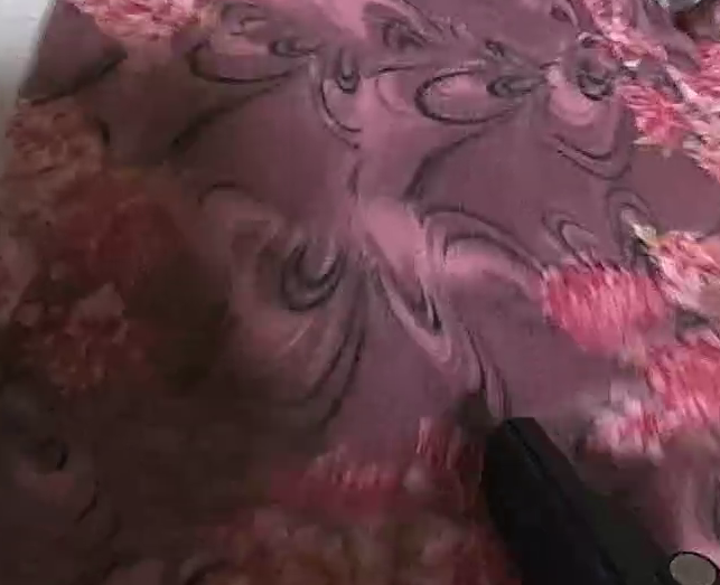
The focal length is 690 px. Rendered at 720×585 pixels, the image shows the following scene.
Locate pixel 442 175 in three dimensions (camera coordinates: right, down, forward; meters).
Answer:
(0.018, -0.025, 0.144)

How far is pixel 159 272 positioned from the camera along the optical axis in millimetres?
123

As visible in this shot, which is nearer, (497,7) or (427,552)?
(427,552)

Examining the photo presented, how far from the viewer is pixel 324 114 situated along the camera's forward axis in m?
0.142

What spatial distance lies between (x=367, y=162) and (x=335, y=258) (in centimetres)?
2.4

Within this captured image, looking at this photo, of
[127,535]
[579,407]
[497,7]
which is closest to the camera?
[127,535]

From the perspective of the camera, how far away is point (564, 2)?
17.9 centimetres

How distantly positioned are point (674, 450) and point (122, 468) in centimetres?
10.0

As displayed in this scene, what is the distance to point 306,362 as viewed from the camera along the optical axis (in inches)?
4.79

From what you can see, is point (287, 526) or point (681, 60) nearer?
point (287, 526)

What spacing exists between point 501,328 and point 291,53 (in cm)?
7.4

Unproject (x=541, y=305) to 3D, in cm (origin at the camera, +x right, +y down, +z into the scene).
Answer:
(3.6, 0.3, 13.4)

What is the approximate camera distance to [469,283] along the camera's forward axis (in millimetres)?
137

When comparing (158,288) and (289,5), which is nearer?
(158,288)

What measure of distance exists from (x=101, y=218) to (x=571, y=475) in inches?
3.78

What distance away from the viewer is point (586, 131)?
6.21 inches

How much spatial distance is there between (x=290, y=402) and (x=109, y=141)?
0.210 ft

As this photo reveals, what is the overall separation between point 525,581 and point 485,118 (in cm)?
9.9

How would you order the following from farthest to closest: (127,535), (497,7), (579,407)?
1. (497,7)
2. (579,407)
3. (127,535)

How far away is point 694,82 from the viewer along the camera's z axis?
0.179m

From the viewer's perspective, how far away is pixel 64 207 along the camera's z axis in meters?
0.125

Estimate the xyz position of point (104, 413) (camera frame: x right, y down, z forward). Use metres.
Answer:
(-0.044, 0.022, 0.112)

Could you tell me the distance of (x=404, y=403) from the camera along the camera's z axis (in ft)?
0.404
